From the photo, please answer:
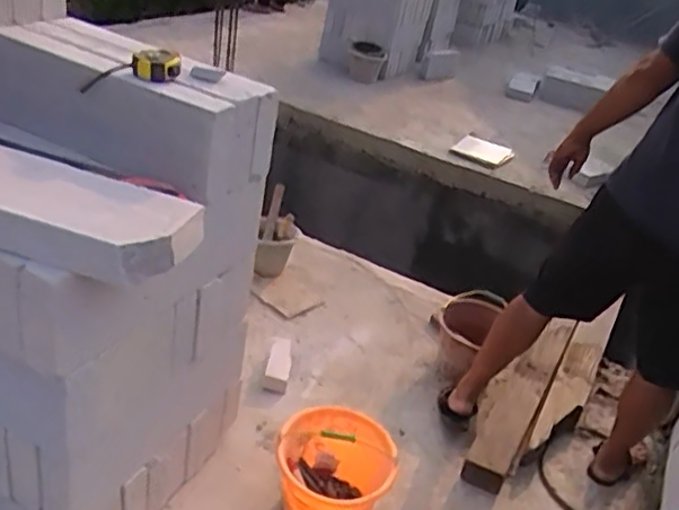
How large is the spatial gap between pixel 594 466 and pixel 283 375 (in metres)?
0.925

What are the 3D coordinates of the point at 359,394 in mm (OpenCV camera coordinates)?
(60, 424, 2136)

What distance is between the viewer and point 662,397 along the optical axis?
1.862 meters

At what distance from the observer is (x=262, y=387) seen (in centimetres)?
207.1

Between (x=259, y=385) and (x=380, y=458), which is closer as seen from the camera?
(x=380, y=458)

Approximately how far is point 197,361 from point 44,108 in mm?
645

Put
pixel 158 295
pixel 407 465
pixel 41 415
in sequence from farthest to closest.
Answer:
pixel 407 465 > pixel 158 295 > pixel 41 415

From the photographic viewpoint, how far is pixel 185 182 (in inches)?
56.05

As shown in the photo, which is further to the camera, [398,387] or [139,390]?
[398,387]

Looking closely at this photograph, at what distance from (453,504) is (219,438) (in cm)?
63.5

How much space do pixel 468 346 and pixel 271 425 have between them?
0.661 m

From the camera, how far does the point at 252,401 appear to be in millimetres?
2021

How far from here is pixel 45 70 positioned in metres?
1.496

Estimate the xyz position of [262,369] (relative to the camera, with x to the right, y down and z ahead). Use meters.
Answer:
(-0.233, 0.346, 2.119)

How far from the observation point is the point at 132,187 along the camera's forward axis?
124.3 centimetres

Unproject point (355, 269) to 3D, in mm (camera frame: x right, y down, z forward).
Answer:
(65, 56, 2776)

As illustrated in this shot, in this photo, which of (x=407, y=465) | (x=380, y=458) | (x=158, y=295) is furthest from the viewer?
(x=407, y=465)

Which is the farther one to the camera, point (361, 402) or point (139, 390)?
point (361, 402)

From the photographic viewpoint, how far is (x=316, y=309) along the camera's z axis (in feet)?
8.264

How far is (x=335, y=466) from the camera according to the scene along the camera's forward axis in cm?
175.9

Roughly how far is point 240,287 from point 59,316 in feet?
1.994

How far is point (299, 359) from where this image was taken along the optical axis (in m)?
2.210

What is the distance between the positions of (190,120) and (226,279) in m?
0.364
